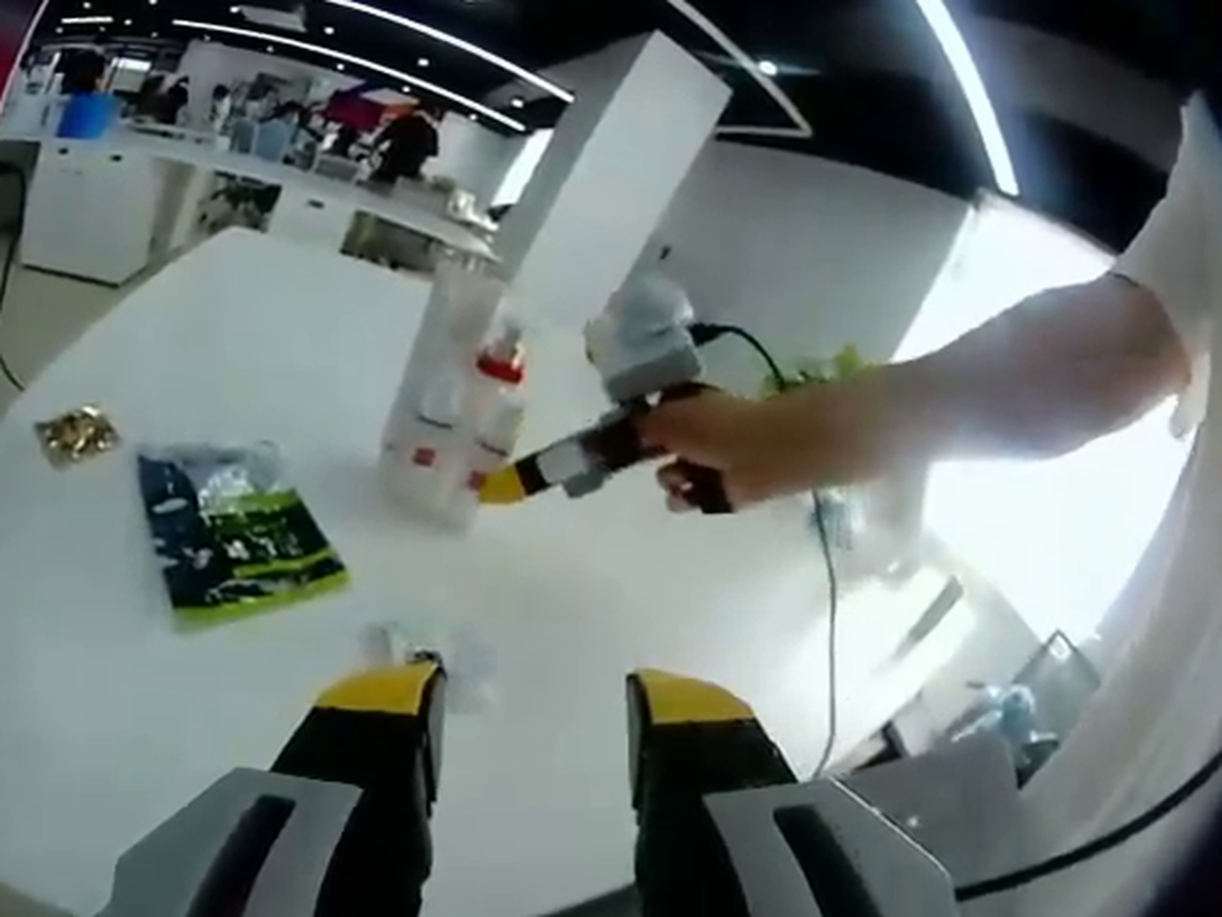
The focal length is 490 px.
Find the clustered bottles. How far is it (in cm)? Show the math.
Pixel: (459, 404)
Endpoints: (426, 511), (500, 279)
Apparent size = sqrt((500 - 426)**2 + (511 - 279)**2) = 244 px
True size ~ 18.9 cm
Depth = focal length * true size / apparent size = 490 * 18.9 / 244 = 38.0 cm
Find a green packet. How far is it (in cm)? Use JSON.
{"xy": [237, 530], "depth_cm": 26.4}
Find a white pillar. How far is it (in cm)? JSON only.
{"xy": [611, 175], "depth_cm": 247.7}
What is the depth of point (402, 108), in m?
3.70
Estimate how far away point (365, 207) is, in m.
2.06
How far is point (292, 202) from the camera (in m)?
1.83
